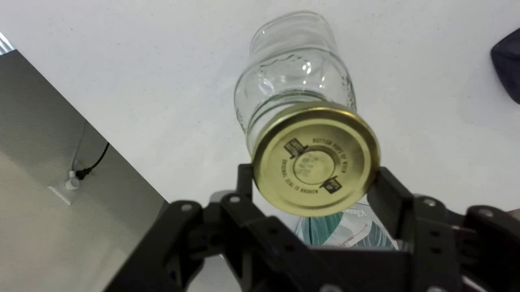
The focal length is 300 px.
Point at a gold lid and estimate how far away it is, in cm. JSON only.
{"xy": [317, 157], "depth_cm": 15.5}
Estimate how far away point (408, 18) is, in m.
0.287
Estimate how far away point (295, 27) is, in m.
0.291
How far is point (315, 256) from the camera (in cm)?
8.1
